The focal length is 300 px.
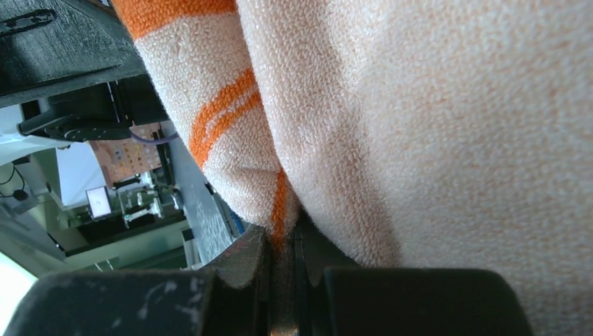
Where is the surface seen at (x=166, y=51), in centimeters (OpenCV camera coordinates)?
(-4.3, -3.9, 9.9)

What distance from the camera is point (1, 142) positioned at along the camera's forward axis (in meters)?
0.291

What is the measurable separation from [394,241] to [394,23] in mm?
63

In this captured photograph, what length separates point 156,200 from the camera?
2.895m

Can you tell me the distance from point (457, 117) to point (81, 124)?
332 millimetres

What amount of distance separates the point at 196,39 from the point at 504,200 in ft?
0.322

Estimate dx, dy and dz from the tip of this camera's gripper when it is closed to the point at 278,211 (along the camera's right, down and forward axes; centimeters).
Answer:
(-0.2, -0.6, -4.2)

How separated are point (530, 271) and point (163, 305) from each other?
7.6cm

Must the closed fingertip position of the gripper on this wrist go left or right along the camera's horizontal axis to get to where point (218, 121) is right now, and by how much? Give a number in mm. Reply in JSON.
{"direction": "left", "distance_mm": 23}

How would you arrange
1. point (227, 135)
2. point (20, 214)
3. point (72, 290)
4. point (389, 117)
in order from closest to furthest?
point (72, 290)
point (389, 117)
point (227, 135)
point (20, 214)

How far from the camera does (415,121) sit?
7.7cm

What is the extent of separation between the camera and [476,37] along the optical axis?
2.50 inches

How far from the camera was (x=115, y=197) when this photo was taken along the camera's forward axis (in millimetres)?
3062

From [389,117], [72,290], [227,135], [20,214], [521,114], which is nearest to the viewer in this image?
[72,290]

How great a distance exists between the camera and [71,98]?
0.935ft

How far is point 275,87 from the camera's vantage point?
0.303 feet

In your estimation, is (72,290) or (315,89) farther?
(315,89)

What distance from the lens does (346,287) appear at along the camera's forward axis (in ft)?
0.107

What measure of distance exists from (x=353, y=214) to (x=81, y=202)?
3.785 meters

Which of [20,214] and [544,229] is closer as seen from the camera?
[544,229]

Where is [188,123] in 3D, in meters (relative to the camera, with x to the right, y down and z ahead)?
(-0.039, -0.017, 0.108)

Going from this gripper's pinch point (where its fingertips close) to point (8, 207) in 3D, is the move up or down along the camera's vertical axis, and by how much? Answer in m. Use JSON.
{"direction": "down", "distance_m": 0.065}

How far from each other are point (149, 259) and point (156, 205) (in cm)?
187.9

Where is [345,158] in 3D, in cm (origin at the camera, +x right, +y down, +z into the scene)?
(1.5, -0.4, 9.3)

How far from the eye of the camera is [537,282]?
2.61 inches

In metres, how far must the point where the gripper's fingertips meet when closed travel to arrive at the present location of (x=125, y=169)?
0.829

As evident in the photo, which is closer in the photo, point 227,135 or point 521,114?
point 521,114
